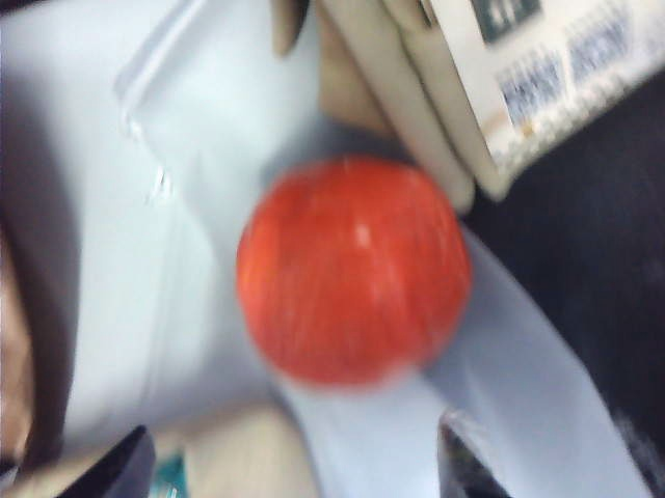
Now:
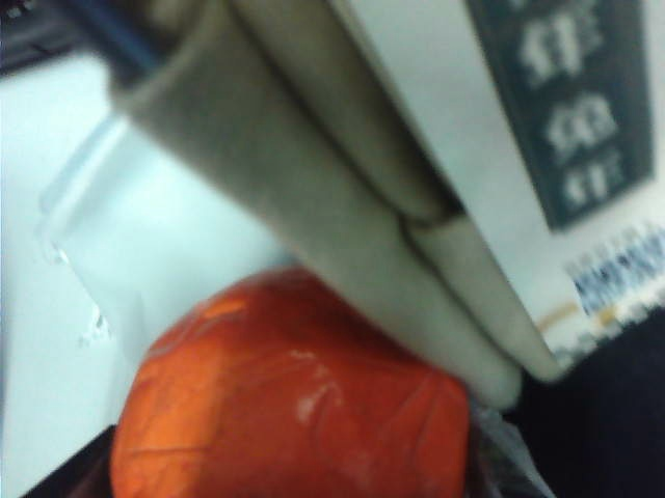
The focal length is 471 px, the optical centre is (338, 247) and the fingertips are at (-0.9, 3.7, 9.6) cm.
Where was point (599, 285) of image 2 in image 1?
[519, 99]
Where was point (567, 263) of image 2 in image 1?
[497, 73]
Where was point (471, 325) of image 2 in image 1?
[438, 125]
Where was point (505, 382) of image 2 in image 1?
[462, 184]
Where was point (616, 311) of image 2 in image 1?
[533, 126]
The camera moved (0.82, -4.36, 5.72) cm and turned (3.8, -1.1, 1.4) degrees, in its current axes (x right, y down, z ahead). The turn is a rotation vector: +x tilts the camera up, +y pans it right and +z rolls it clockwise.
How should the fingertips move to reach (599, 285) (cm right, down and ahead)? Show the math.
Same point in image 1: (519, 99)
Lens distortion: small
Corrected for the turn = (519, 99) rotated by (-3.8, 1.1, -1.4) degrees = (523, 127)
Disparity in y = 127 - 285 = -158 px
Pixels from centre = 127 - 247 = -120 px
Depth = (focal length * move down - pixels from centre * move ahead) / disparity = (471 * (-4.36) - (-120) * 5.72) / (-158) = (-2053.56 - (-686.4)) / (-158) = -1367.16 / (-158) = 8.7 cm
Right of the camera = (x - centre x) * depth / focal length = (599 - 338) * 8.7 / 471 = 4.8 cm
Down from the camera = (y - centre y) * depth / focal length = (285 - 247) * 8.7 / 471 = 0.7 cm
Offset = (right, down, depth) - fingertips = (4.8, 0.7, 8.7) - (-0.9, 3.7, 9.6) = (5.7, -3.0, -0.9) cm
Between the fingers? no
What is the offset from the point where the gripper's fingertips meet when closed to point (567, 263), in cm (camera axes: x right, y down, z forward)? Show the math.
Same point in image 1: (497, 73)
Lens distortion: small
Corrected for the turn = (497, 73) rotated by (-3.8, 1.1, -1.4) degrees = (500, 103)
Disparity in y = 103 - 263 = -160 px
Pixels from centre = 103 - 247 = -144 px
Depth = (focal length * move down - pixels from centre * move ahead) / disparity = (471 * (-4.36) - (-144) * 5.72) / (-160) = (-2053.56 - (-823.68)) / (-160) = -1229.88 / (-160) = 7.7 cm
Right of the camera = (x - centre x) * depth / focal length = (567 - 338) * 7.7 / 471 = 3.7 cm
Down from the camera = (y - centre y) * depth / focal length = (263 - 247) * 7.7 / 471 = 0.3 cm
Offset = (right, down, depth) - fingertips = (3.7, 0.3, 7.7) - (-0.9, 3.7, 9.6) = (4.6, -3.4, -1.9) cm
Between the fingers? no
